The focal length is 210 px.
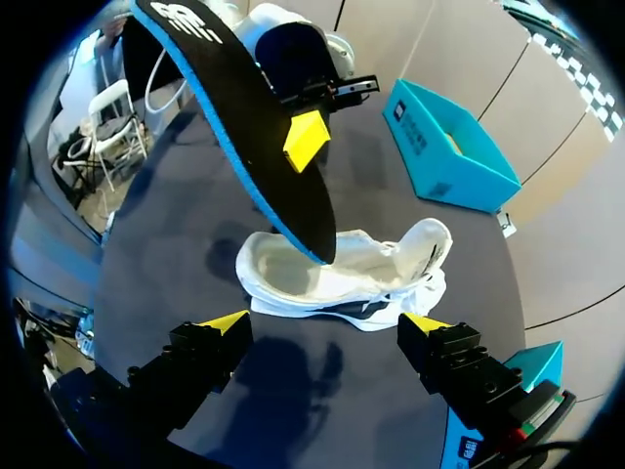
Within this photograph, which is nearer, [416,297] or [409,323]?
[409,323]

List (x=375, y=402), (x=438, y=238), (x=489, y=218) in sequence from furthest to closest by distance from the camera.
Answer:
(x=489, y=218)
(x=375, y=402)
(x=438, y=238)

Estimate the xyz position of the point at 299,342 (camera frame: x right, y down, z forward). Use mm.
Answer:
(-36, 135, 246)

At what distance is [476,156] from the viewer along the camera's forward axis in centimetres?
49.3

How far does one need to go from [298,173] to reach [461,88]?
195.5cm

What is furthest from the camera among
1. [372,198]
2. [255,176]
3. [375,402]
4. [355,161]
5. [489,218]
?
[489,218]

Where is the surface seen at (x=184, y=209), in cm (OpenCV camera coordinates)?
(-24.7, -5.3, 29.3)

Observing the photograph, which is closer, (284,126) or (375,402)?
(284,126)

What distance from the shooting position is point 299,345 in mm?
244

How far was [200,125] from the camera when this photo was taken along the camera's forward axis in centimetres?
39.3

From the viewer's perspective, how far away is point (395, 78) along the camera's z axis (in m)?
1.249

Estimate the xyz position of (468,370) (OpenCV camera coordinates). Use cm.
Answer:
(4.8, 4.4, 4.6)

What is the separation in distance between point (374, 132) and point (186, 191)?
0.474 metres

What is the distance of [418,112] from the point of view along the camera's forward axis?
1.234ft

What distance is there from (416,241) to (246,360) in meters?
0.248

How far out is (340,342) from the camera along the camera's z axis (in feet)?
0.841

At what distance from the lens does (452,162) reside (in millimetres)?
304

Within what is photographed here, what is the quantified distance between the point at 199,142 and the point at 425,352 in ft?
1.714

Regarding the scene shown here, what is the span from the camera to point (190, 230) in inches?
11.05

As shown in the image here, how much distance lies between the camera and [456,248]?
37.1cm

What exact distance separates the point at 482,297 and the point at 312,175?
0.425m

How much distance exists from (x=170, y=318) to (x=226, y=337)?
9.48 inches

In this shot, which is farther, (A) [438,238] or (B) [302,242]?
(A) [438,238]
